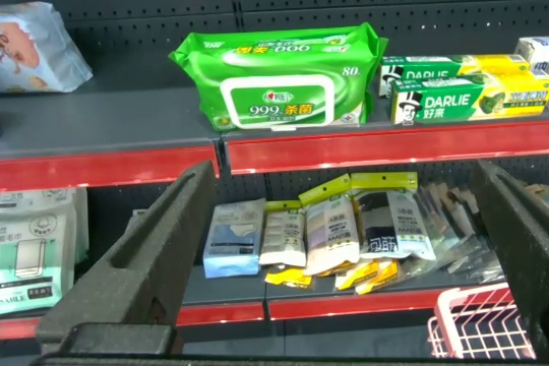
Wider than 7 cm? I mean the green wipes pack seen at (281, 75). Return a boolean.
True
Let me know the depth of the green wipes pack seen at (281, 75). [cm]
33.1 cm.
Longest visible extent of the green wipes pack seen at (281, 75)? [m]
0.180 m.
